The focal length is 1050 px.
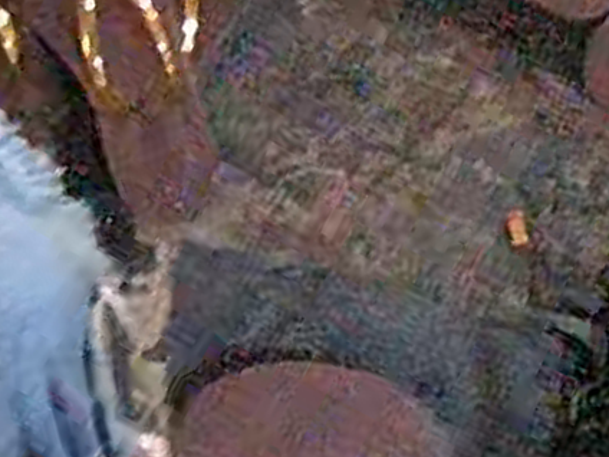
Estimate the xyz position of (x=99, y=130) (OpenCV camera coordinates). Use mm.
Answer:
(-140, -68, 753)

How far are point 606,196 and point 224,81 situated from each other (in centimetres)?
28.7

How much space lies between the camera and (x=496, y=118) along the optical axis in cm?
76.1

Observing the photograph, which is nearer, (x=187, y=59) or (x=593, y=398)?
(x=593, y=398)

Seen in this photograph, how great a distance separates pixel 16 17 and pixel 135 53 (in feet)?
0.322

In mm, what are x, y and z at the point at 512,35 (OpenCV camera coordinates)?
(156, -146, 784)

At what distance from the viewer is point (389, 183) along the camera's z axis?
75.4 cm

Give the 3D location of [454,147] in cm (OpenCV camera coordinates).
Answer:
(10.9, -5.9, 75.9)

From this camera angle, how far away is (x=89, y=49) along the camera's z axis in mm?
766

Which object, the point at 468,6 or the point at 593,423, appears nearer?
the point at 593,423

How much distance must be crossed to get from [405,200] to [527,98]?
11.9 centimetres

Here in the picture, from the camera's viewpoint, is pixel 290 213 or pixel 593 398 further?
pixel 290 213

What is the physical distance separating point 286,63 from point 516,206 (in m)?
0.202

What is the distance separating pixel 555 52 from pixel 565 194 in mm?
118

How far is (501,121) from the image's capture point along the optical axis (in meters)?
0.759

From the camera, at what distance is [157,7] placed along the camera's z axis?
0.790m

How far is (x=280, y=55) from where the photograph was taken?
2.594 feet

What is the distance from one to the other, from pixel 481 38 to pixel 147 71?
0.247 metres

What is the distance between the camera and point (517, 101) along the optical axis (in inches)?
30.00

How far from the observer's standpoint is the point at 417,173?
0.755 m

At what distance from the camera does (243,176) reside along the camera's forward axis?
0.757 meters
